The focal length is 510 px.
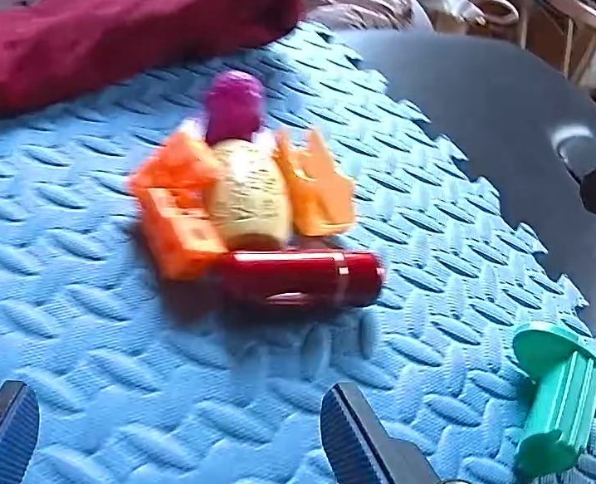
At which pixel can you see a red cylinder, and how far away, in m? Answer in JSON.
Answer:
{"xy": [298, 279], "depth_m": 0.214}

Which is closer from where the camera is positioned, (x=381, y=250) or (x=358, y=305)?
(x=358, y=305)

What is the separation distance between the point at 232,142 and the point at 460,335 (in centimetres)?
15.2

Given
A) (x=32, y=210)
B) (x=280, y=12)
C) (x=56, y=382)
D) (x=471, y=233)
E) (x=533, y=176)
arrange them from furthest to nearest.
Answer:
(x=533, y=176) → (x=280, y=12) → (x=471, y=233) → (x=32, y=210) → (x=56, y=382)

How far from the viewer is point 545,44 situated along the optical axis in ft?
5.963

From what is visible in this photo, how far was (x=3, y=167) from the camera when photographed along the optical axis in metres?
0.239

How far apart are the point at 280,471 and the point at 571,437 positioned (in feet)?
0.404

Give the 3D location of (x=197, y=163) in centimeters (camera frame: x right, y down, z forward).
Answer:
(-4.4, -3.5, 22.4)

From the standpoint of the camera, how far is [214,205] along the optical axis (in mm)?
228

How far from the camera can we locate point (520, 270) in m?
0.298

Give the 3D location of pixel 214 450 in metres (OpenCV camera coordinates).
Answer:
(-0.028, 0.077, 0.176)

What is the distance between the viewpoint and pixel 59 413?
166mm

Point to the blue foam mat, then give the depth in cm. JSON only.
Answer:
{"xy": [59, 272], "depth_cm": 20.7}

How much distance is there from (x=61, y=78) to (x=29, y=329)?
0.170 m

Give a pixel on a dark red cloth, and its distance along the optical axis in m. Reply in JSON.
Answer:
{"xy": [100, 30], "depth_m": 0.288}

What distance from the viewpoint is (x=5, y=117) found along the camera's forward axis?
0.869ft

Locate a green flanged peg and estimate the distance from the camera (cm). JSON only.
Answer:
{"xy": [564, 397], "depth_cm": 19.7}

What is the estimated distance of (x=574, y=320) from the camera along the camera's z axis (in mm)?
284

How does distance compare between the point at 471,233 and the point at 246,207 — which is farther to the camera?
the point at 471,233

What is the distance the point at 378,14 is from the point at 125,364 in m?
0.547

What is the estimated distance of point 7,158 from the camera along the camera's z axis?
24.4cm
